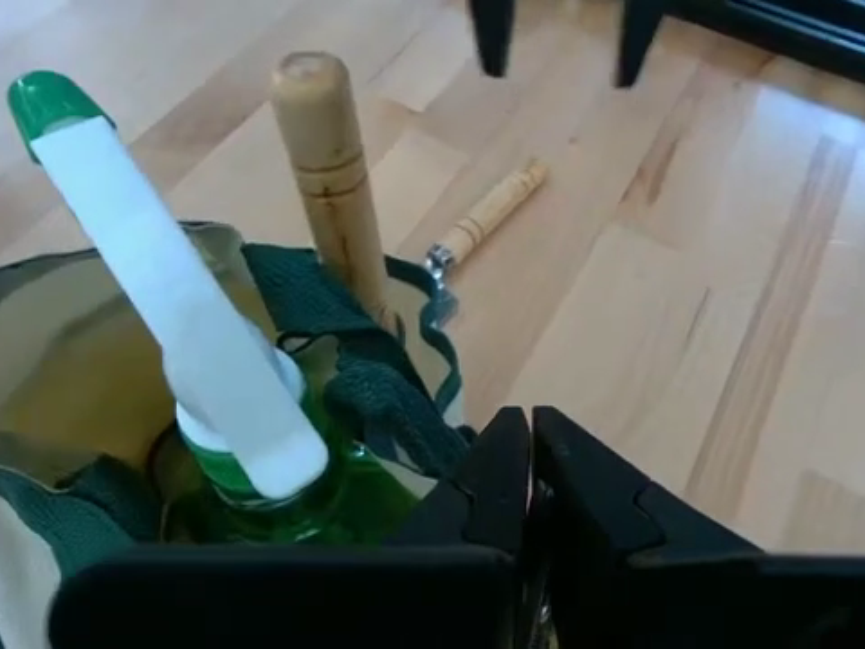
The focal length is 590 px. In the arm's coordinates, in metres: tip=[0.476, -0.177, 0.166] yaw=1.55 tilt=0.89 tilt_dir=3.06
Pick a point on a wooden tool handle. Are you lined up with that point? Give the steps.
Wooden tool handle: pixel (314, 109)
Spot straight below the gripper: (463, 572)
Error right in the image ≈ -0.043 m
Error up in the image ≈ 0.056 m
Image right, in the arm's axes = (cos(yaw), sin(yaw)) = (cos(1.55), sin(1.55)) = (0.021, 1.000)
Image up, in the arm's axes = (-sin(yaw), cos(yaw)) = (-1.000, 0.021)
Move = error right × image right + error up × image up = -0.043 × (0.021, 1.000) + 0.056 × (-1.000, 0.021) = (-0.057, -0.042) m
Goal = tip + move = (0.476, -0.177) + (-0.057, -0.042) = (0.419, -0.219) m
Length of the move = √((-0.057)² + (-0.042)²) = 0.071 m
Lined up (within 0.02 m)? 0.071 ≥ 0.02, so no
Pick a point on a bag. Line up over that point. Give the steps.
Bag: pixel (35, 390)
Spot straight below the gripper: (463, 572)
Error right in the image ≈ -0.117 m
Error up in the image ≈ 0.022 m
Image right, in the arm's axes = (cos(yaw), sin(yaw)) = (cos(1.55), sin(1.55)) = (0.021, 1.000)
Image up, in the arm's axes = (-sin(yaw), cos(yaw)) = (-1.000, 0.021)
Move = error right × image right + error up × image up = -0.117 × (0.021, 1.000) + 0.022 × (-1.000, 0.021) = (-0.024, -0.117) m
Goal = tip + move = (0.476, -0.177) + (-0.024, -0.117) = (0.452, -0.294) m
Length of the move = √((-0.024)² + (-0.117)²) = 0.119 m
Lined up before moving (within 0.02 m)? 0.119 ≥ 0.02, so no
